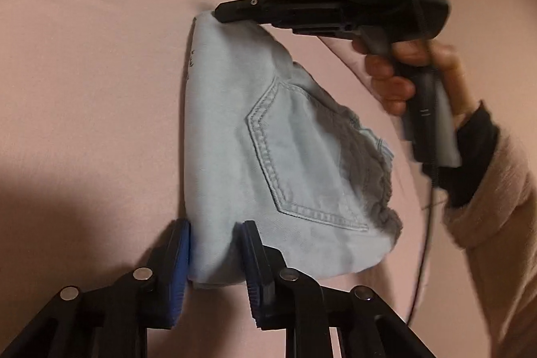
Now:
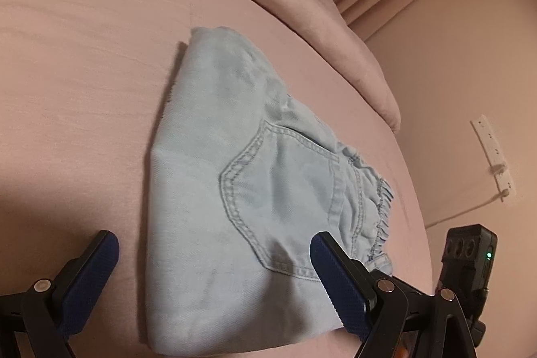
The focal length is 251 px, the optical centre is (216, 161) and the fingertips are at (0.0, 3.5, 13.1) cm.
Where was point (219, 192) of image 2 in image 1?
[248, 132]
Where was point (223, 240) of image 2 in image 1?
[253, 178]
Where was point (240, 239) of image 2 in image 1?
[267, 177]
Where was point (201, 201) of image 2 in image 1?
[232, 144]
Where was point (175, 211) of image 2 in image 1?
[210, 151]
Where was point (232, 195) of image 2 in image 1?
[263, 134]
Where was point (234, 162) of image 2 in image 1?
[257, 106]
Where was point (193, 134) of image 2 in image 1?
[219, 90]
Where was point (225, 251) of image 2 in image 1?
[256, 188]
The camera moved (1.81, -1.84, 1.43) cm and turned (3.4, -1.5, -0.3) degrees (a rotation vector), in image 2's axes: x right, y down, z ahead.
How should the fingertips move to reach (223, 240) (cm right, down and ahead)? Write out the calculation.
Match in image 1: (253, 178)
Lens distortion: small
Corrected for the turn = (253, 178) rotated by (-3.4, 1.5, 0.3) degrees = (260, 193)
Disparity in y = 193 - 240 = -47 px
Pixels from centre = 193 - 161 = 32 px
Depth = (focal length × move down - pixels from centre × move ahead) / disparity = (251 × (-1.84) - 32 × 1.43) / (-47) = (-461.84 - 45.76) / (-47) = -507.6 / (-47) = 10.8 cm
Right of the camera = (x - centre x) × depth / focal length = (223 - 216) × 10.8 / 251 = 0.3 cm
Down from the camera = (y - centre y) × depth / focal length = (240 - 161) × 10.8 / 251 = 3.4 cm
From the fingertips = (right, down, depth) - fingertips = (0.3, 3.4, 10.8) - (0.0, 3.5, 13.1) = (0.3, -0.1, -2.3) cm
Is that point where the fingertips would close? yes
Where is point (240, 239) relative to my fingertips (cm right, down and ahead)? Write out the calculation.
Match in image 1: (267, 177)
Lens distortion: too large to triangulate
Estimated depth ≈ 11.9 cm
Right of the camera = (x - centre x) × depth / focal length = (240 - 216) × 11.9 / 251 = 1.1 cm
Down from the camera = (y - centre y) × depth / focal length = (239 - 161) × 11.9 / 251 = 3.7 cm
From the fingertips = (right, down, depth) - fingertips = (1.1, 3.7, 11.9) - (0.0, 3.5, 13.1) = (1.1, 0.2, -1.2) cm
Is that point where the fingertips would close? yes
